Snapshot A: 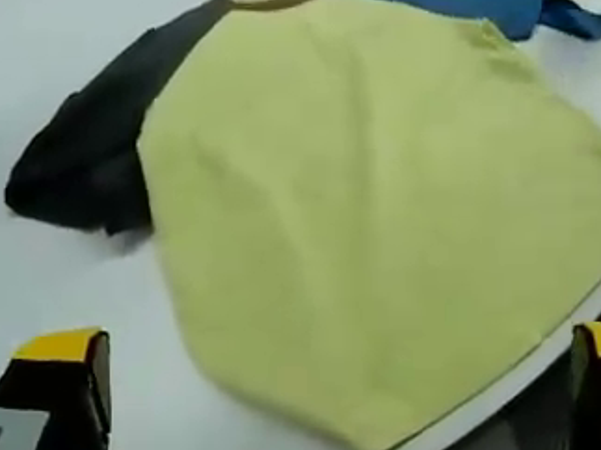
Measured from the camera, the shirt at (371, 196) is nine inches away.
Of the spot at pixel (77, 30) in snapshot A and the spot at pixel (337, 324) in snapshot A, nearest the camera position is the spot at pixel (337, 324) in snapshot A.
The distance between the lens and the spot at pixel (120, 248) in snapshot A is nine inches.
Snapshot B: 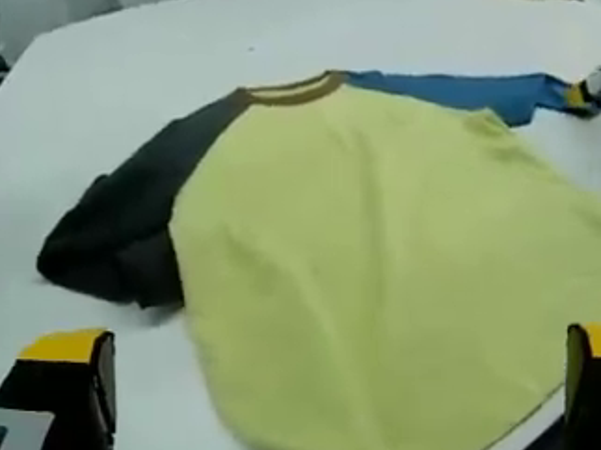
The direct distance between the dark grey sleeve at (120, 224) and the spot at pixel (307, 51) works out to sixteen inches.
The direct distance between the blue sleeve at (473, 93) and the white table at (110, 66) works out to twenty-two inches.
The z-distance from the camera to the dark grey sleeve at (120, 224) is eleven inches.
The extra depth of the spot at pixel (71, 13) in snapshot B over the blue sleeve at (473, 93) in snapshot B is thirty-nine inches.
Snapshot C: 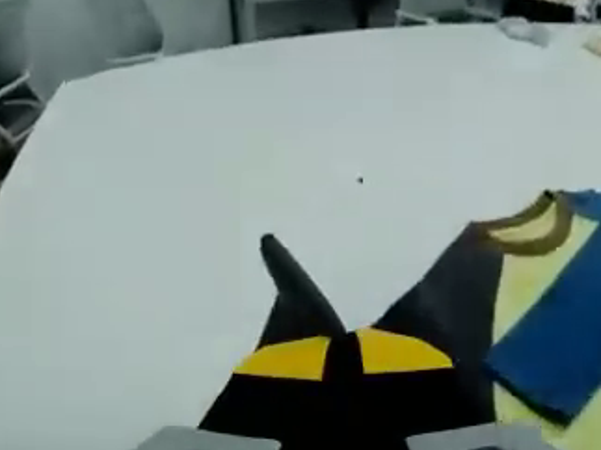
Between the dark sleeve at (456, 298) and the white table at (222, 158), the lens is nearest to the dark sleeve.
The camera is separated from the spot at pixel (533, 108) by twenty-two inches.
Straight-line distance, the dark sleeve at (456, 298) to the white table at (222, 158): thirteen inches.
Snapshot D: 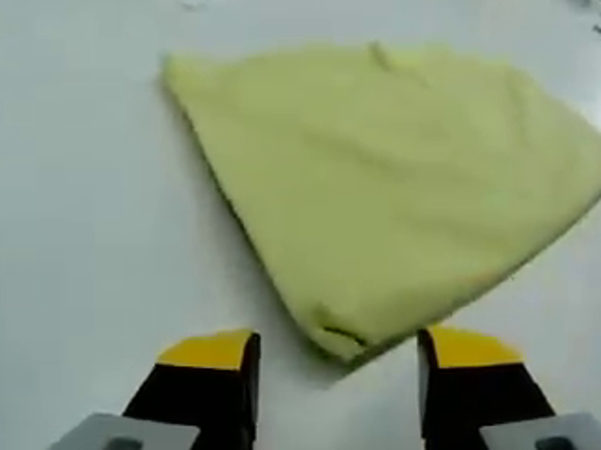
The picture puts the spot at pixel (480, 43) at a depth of sixteen inches.
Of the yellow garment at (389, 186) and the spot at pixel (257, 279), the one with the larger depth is the yellow garment at (389, 186).
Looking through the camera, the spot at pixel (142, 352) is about five inches away.
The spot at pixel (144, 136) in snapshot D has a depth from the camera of eight inches.
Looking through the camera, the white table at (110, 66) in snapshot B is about twenty-three inches away.
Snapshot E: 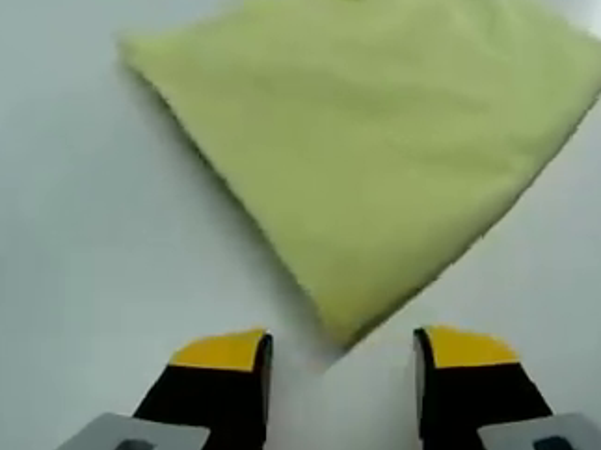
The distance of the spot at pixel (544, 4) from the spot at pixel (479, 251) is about fourteen inches.
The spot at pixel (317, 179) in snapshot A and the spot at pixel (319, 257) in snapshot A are two inches apart.
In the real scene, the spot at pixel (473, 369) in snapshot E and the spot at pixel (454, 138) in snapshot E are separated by five inches, point to point.
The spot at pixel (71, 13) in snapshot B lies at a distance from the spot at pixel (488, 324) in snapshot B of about seventy-seven inches.
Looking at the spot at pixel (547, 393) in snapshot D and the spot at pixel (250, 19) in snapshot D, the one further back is the spot at pixel (250, 19) in snapshot D.
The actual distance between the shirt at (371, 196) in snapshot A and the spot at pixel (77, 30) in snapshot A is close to sixteen inches.
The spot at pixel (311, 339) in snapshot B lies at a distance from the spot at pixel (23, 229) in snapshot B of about eleven inches.
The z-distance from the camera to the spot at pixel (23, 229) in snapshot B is twelve inches.
